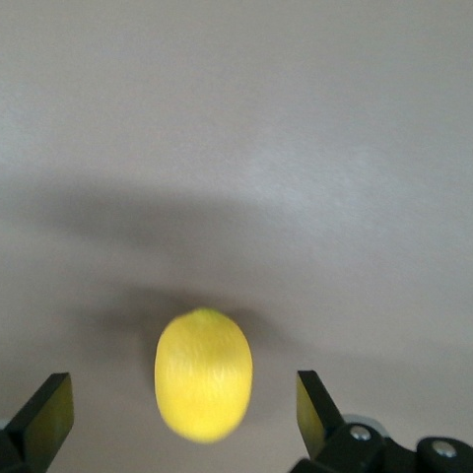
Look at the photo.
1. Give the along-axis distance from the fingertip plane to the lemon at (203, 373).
3.0 cm
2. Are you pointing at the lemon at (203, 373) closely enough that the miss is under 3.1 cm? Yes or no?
yes
